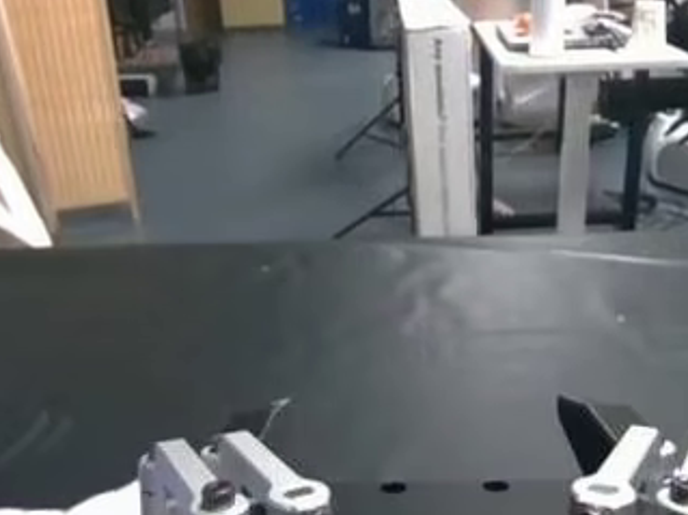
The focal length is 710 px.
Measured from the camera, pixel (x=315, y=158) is 3.50 m away.
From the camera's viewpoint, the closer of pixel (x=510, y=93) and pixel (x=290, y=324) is pixel (x=290, y=324).
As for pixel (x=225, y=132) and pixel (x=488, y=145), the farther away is pixel (x=225, y=132).
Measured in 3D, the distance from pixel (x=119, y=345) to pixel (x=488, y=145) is 1.76 m.
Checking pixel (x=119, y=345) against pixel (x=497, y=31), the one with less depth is pixel (x=119, y=345).
